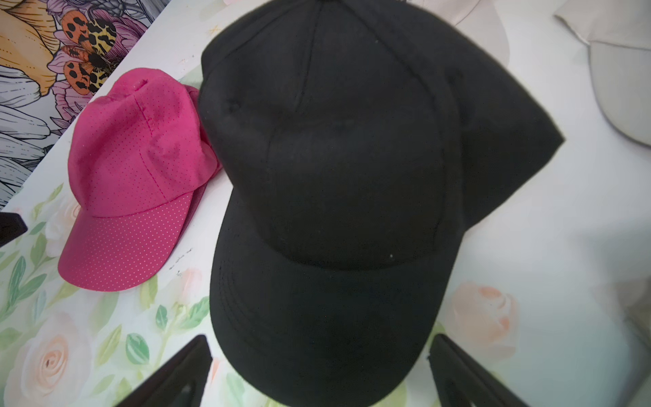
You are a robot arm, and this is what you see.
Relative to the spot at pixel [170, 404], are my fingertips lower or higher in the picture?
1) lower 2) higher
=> 2)
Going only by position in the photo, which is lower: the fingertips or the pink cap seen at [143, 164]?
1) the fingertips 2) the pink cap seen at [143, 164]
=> 1)
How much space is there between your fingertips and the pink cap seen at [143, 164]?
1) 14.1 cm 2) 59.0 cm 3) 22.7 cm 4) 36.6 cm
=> 3)
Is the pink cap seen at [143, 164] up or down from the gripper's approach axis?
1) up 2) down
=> 1)
